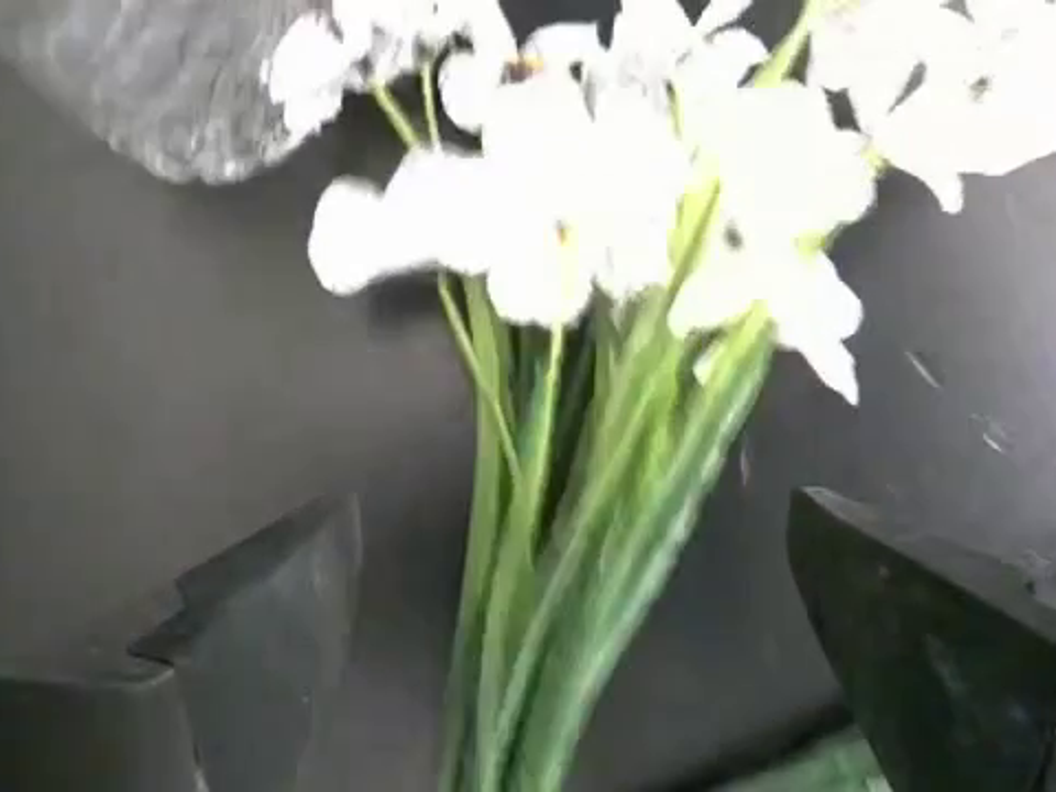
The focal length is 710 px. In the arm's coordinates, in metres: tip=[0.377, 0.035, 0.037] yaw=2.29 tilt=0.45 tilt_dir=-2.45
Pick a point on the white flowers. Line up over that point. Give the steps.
White flowers: at (617, 199)
Spot straight below the gripper: (576, 506)
Offset right in the image ~ 0.007 m
Offset up in the image ~ 0.055 m
Image right, in the arm's axes = (cos(yaw), sin(yaw)) = (cos(2.29), sin(2.29)) = (-0.659, 0.752)
Image up, in the arm's axes = (-sin(yaw), cos(yaw)) = (-0.752, -0.659)
Move = offset right * image right + offset up * image up = 0.007 * (-0.659, 0.752) + 0.055 * (-0.752, -0.659) = (-0.046, -0.031) m
Target = tip + move = (0.377, 0.035) + (-0.046, -0.031) = (0.331, 0.004) m
Length of the move = sqrt((-0.046)**2 + (-0.031)**2) = 0.055 m
Lined up already (within 0.02 m)? 0.055 >= 0.02, so no
